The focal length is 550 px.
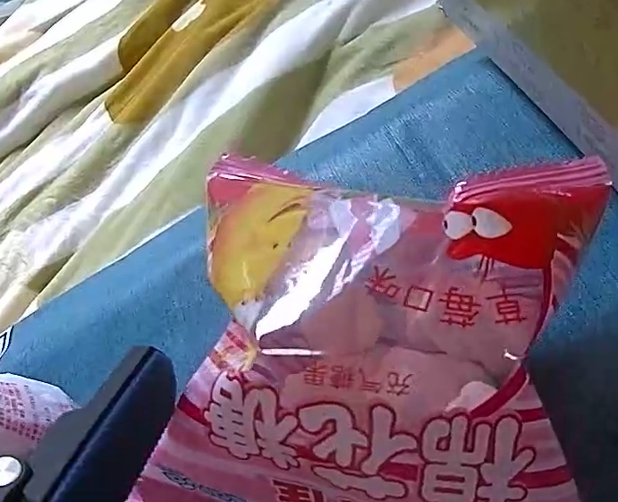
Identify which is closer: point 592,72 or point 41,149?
point 592,72

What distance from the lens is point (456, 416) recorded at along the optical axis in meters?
0.091

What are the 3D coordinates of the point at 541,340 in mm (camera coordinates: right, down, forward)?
(64, 26, 142)

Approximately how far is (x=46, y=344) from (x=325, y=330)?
189 millimetres

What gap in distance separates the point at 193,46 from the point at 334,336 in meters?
0.522

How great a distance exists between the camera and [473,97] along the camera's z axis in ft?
0.621

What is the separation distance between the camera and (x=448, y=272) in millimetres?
99

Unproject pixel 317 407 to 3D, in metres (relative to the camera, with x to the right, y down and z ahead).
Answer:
(0.001, 0.029, 0.098)

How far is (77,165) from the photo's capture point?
22.75 inches

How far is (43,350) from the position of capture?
23.4 centimetres

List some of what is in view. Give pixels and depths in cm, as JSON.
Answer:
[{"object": "pink striped packet", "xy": [400, 365], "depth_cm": 9.5}]

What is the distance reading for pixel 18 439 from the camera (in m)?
0.150

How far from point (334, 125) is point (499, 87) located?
0.828ft

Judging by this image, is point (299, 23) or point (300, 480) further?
point (299, 23)

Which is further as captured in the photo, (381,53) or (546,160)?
(381,53)

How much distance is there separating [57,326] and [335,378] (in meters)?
0.191

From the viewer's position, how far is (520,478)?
0.290ft

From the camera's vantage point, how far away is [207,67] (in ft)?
1.712
